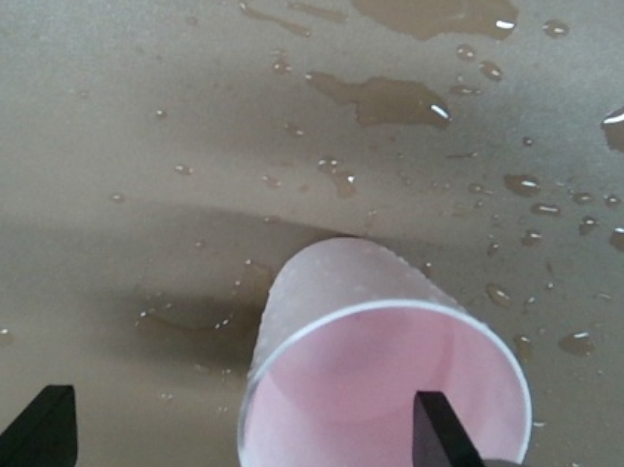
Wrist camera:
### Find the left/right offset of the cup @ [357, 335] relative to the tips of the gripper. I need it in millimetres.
41 millimetres to the right.

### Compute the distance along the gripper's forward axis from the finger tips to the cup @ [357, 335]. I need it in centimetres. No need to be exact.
Still 7 centimetres.

